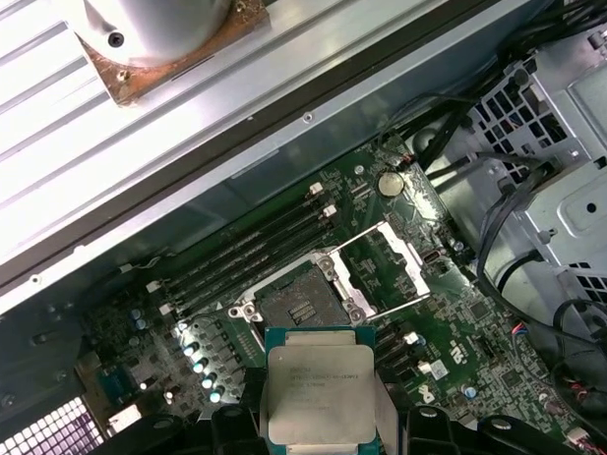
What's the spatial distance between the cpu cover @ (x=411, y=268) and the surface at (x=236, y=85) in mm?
215 millimeters
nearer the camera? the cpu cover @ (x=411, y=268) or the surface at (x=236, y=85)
the cpu cover @ (x=411, y=268)
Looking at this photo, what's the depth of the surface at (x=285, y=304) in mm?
309 millimeters
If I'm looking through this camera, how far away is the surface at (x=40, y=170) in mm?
336 millimeters
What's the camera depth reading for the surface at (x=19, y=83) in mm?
344 millimeters
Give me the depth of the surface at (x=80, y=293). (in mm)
252 millimeters
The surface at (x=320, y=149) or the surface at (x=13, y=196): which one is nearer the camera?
the surface at (x=320, y=149)
